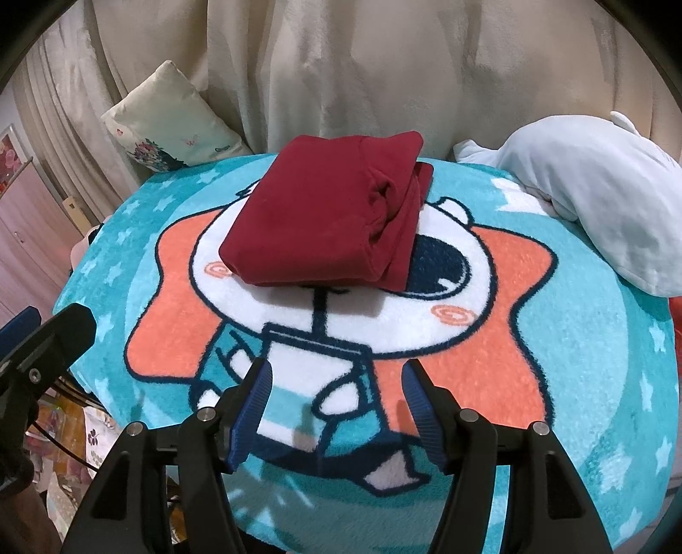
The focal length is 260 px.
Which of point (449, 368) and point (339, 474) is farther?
point (449, 368)

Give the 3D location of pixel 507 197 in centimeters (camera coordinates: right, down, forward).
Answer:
(23.7, -13.3, 28.9)

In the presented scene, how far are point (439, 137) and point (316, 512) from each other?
52.1 centimetres

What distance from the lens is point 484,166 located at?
33.4cm

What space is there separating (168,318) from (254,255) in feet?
0.477

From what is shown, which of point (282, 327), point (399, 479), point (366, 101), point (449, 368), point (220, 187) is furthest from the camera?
point (220, 187)

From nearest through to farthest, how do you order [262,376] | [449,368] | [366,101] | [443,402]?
[443,402], [262,376], [449,368], [366,101]

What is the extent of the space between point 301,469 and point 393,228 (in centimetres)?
21.1

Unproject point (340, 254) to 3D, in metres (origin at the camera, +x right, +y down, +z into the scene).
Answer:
(0.002, -0.026, 0.179)

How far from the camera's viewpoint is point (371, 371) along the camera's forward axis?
19.9 centimetres

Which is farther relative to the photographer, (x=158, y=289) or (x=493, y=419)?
(x=158, y=289)

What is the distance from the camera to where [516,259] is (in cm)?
23.3

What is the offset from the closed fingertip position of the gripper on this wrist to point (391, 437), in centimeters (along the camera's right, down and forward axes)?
(3.9, 6.9, 3.8)

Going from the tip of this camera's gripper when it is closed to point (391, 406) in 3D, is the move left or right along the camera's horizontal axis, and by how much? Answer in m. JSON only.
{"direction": "right", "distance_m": 0.040}

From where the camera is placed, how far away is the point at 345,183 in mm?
240

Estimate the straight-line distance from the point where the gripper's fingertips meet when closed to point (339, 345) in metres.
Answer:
0.086

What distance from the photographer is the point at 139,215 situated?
1.402 ft

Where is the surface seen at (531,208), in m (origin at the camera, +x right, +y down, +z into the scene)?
(0.265, -0.115, 0.272)

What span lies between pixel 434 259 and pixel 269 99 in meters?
0.422

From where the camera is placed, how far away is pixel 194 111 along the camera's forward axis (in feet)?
1.152

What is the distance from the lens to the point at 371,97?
1.123 ft

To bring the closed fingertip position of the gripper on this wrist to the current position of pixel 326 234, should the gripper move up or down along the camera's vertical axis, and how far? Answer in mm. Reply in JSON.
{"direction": "up", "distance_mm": 82}

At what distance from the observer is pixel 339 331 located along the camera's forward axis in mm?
223

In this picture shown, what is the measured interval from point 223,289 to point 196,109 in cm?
37.7

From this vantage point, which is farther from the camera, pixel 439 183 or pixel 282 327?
pixel 439 183

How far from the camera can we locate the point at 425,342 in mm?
205

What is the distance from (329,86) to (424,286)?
1.204 ft
